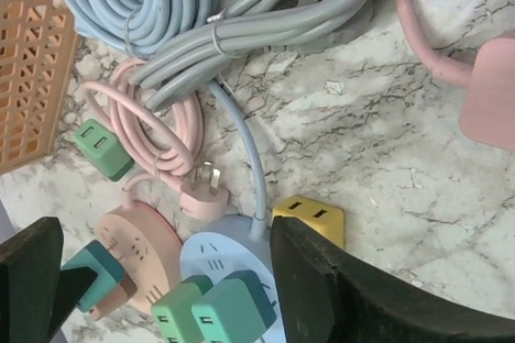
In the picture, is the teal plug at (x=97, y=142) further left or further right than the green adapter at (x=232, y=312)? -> left
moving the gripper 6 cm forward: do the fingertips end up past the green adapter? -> yes
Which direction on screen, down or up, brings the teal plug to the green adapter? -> down
